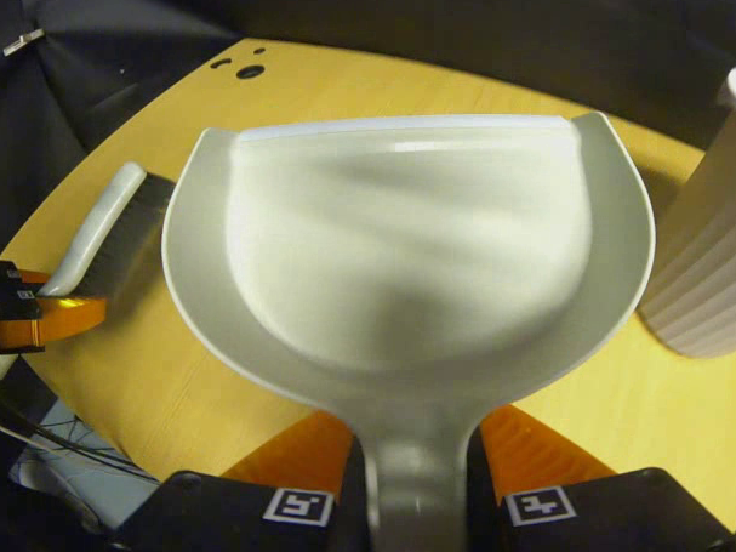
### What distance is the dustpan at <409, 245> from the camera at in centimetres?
about 16.7 cm

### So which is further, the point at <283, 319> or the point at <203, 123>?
the point at <203, 123>

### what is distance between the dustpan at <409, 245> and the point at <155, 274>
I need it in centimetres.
about 27.7 cm

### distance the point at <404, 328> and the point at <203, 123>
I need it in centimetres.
about 42.8 cm

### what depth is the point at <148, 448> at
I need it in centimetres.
about 25.9 cm

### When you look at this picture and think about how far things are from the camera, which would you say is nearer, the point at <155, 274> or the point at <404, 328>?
the point at <404, 328>

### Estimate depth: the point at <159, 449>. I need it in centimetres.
about 25.8 cm

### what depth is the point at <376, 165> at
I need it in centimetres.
about 17.6 cm

